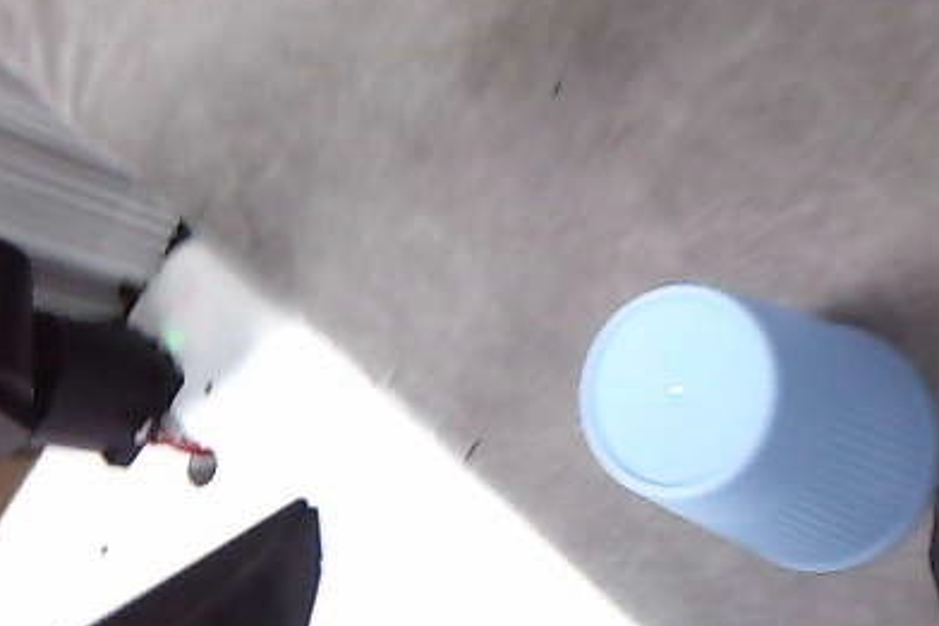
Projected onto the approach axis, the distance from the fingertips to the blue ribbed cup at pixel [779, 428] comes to 130 mm.
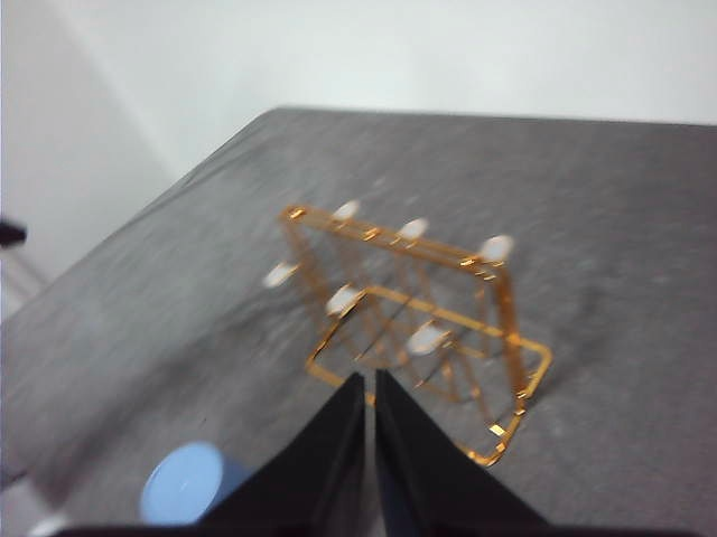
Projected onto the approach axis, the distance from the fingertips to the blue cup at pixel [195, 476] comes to 153 mm.
